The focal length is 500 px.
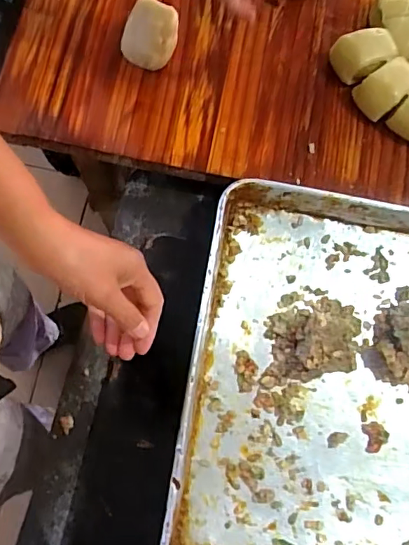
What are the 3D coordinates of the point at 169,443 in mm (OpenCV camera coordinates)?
(-36, 174, 523)

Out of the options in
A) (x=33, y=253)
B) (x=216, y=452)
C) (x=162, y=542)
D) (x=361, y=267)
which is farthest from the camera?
(x=361, y=267)

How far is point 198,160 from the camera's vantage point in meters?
0.556

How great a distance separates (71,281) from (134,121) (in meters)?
0.263

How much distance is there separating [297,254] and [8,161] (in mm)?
338

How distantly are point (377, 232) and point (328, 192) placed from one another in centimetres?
8.7

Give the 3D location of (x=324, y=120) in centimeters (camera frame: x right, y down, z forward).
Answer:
(13.9, -17.5, 57.1)

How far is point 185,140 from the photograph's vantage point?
556 millimetres

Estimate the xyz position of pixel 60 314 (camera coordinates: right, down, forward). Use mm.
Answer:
(-345, 99, 1207)

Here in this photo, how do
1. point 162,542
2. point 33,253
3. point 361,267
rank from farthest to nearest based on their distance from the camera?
point 361,267, point 162,542, point 33,253

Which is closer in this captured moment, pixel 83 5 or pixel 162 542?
pixel 162 542

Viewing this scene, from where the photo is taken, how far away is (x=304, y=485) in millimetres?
527

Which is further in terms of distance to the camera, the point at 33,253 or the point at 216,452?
the point at 216,452

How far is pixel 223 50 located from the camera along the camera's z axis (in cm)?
58.5

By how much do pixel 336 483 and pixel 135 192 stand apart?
391 mm

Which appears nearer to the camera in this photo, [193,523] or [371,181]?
[193,523]

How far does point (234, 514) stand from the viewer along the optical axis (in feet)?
1.691

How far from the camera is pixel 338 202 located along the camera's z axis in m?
0.549

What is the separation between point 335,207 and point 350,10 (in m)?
0.267

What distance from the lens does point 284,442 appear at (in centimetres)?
53.2

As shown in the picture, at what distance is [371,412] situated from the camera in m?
0.545

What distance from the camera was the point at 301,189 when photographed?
541mm

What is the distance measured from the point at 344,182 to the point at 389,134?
8.6cm
